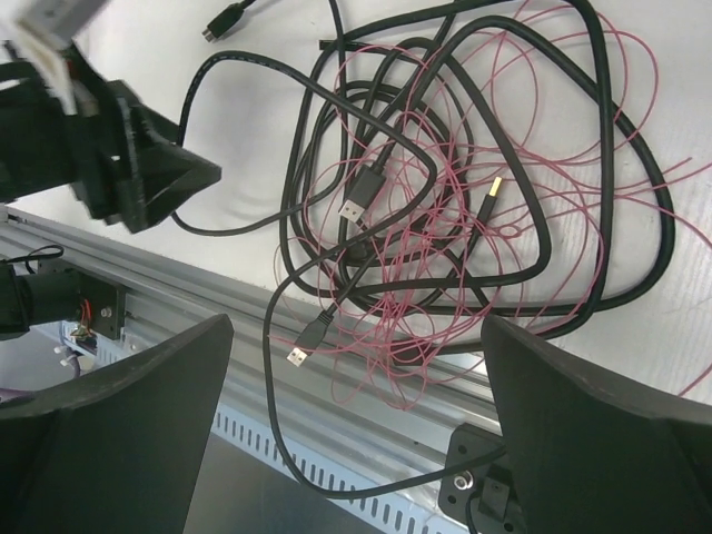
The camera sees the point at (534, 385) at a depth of 0.105 m.
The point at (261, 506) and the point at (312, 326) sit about 0.220 m from each other.
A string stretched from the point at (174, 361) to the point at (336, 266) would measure 0.236 m.
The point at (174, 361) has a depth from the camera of 0.104 m.
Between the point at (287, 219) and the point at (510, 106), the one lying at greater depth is the point at (287, 219).
